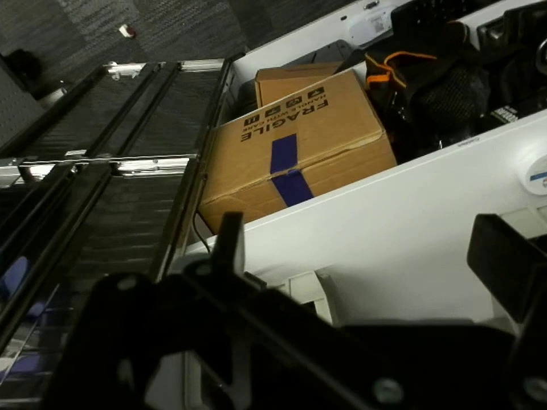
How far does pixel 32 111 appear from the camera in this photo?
1436mm

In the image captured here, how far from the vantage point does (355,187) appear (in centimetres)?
55.3

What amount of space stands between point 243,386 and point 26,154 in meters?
0.894

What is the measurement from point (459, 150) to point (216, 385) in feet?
1.395

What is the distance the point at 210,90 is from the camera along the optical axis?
1115 mm

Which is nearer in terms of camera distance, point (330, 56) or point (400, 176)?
point (400, 176)

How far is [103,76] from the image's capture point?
4.227ft

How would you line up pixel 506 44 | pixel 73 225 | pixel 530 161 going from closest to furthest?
pixel 530 161 < pixel 73 225 < pixel 506 44

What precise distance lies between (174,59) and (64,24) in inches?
14.49

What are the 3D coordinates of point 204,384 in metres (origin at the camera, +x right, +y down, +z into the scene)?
(-0.089, 0.231, 0.539)

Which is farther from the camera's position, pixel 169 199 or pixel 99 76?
pixel 99 76

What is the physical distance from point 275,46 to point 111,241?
879 mm

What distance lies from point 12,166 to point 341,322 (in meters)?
0.648

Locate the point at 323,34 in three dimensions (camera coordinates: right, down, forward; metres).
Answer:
(0.148, -0.506, 1.239)

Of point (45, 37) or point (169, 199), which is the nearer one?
point (169, 199)

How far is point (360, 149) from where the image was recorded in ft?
2.077

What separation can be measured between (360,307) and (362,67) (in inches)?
19.47

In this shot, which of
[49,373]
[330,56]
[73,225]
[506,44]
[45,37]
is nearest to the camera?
[49,373]

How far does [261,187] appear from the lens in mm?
674

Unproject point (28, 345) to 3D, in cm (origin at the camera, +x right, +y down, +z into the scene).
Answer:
(-27.0, 15.5, 46.7)

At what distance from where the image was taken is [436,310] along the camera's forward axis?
0.662 m

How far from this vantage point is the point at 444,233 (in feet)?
1.906

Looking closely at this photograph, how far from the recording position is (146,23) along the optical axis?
4.627 ft
